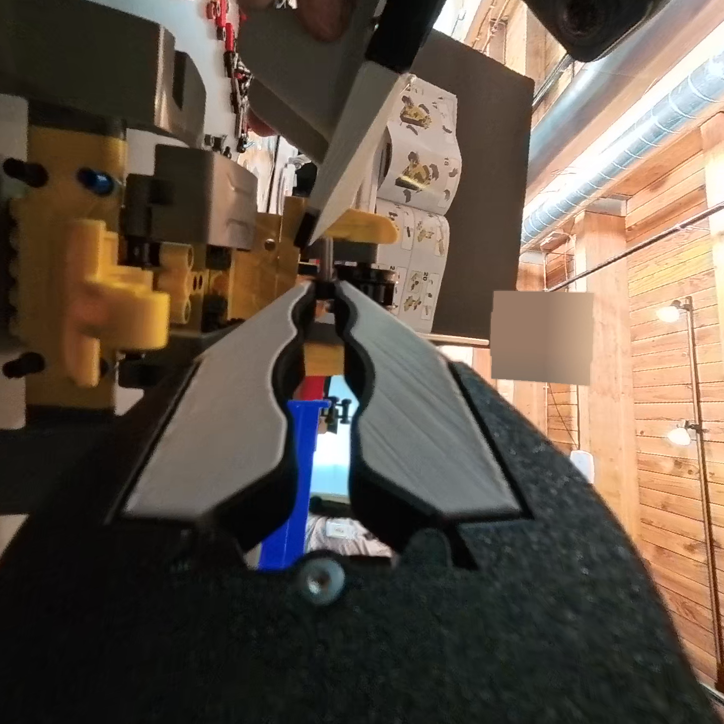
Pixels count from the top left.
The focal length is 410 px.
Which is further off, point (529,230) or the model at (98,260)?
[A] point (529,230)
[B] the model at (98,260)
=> A
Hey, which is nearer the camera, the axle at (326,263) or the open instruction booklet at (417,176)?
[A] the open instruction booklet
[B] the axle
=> B
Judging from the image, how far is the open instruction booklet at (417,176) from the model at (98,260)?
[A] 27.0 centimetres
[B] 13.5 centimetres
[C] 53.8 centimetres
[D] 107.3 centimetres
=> C
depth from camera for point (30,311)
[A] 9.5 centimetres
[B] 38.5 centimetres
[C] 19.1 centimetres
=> A
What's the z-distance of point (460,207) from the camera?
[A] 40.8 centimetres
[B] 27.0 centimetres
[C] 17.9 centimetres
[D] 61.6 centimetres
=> D
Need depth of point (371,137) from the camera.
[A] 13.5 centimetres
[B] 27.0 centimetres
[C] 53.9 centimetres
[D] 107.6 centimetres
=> A
